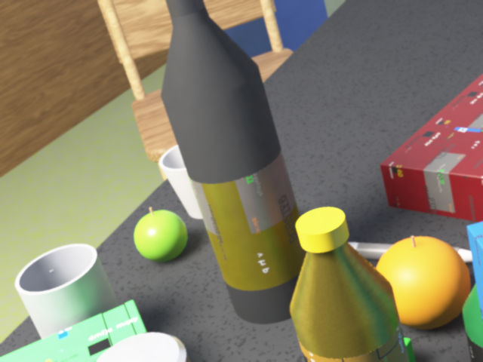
[INFO] the bottle at (343, 298) / pixel (288, 84) distance: 851 mm
[INFO] farther item, pixel (58, 249) vs pixel (288, 84): pixel (288, 84)
[INFO] camera range to the bottle at (343, 298): 450 mm
[INFO] pixel (58, 249) ↔ pixel (230, 185) distance: 190 mm
[INFO] sensor-to-pixel (189, 240) distance: 888 mm
[INFO] closer: pixel (143, 247) or pixel (230, 185): pixel (230, 185)
[INFO] pixel (395, 185) to pixel (189, 240) straight line: 251 mm
[INFO] pixel (395, 185) distance from viewpoint: 810 mm
